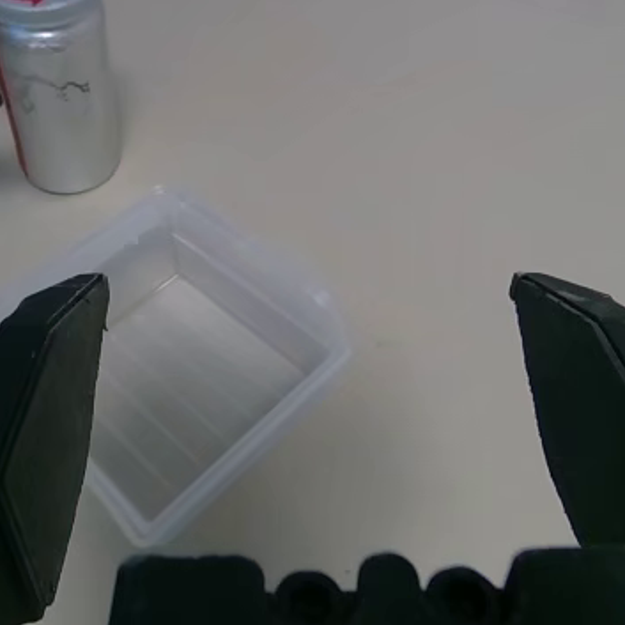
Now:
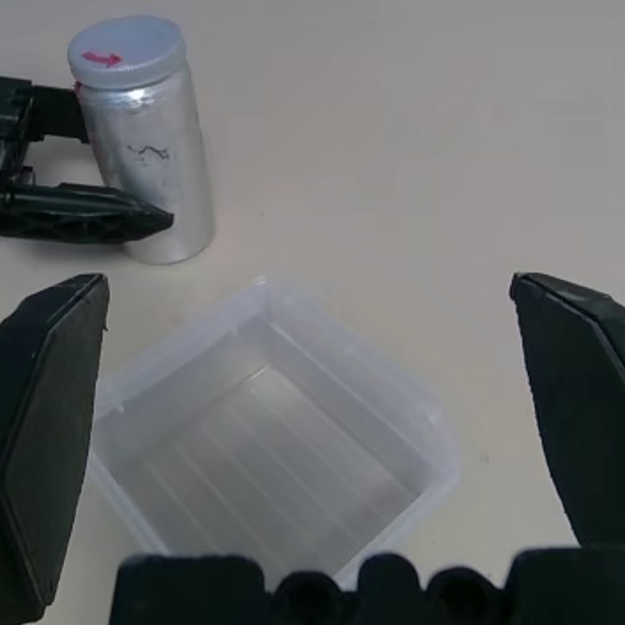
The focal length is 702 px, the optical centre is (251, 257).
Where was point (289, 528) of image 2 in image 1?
[197, 425]
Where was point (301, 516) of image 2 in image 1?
[209, 412]
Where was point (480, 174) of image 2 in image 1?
[387, 83]
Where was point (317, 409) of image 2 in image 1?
[225, 313]
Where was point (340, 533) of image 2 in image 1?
[248, 425]
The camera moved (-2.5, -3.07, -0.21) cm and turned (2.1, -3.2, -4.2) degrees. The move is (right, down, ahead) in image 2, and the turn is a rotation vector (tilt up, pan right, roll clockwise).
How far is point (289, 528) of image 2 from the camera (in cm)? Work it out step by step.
Match in image 1: (197, 425)
Lens distortion: small
Corrected for the turn = (197, 425) rotated by (-2.1, 3.2, 4.2) degrees = (223, 449)
Shift in y = 449 - 528 = -79 px
Pixels from centre = 449 - 257 = 192 px
Depth = (focal length * move down - pixels from centre * move ahead) / shift = (702 * (-3.07) - 192 * (-0.21)) / (-79) = (-2155.14 - (-40.32)) / (-79) = -2114.82 / (-79) = 26.8 cm
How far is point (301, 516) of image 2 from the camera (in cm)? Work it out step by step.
Match in image 1: (209, 412)
Lens distortion: small
Corrected for the turn = (209, 412) rotated by (-2.1, 3.2, 4.2) degrees = (236, 437)
Shift in y = 437 - 516 = -79 px
Pixels from centre = 437 - 257 = 180 px
Depth = (focal length * move down - pixels from centre * move ahead) / shift = (702 * (-3.07) - 180 * (-0.21)) / (-79) = (-2155.14 - (-37.8)) / (-79) = -2117.34 / (-79) = 26.8 cm
